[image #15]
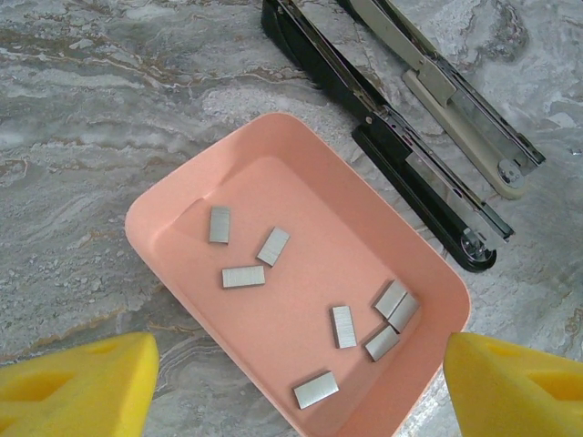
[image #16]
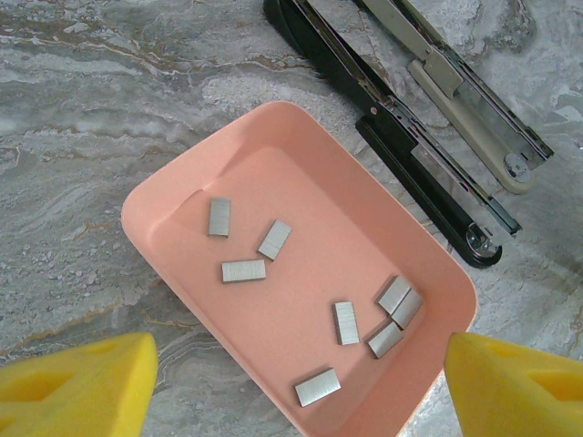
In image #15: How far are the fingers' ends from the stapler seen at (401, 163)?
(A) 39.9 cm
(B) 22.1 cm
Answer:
B
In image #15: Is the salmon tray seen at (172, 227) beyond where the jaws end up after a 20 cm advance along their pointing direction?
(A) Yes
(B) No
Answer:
B
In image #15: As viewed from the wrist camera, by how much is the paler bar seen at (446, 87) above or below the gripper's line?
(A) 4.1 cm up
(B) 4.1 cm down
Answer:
A
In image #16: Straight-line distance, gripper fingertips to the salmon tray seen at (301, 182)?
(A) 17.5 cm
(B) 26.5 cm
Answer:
A
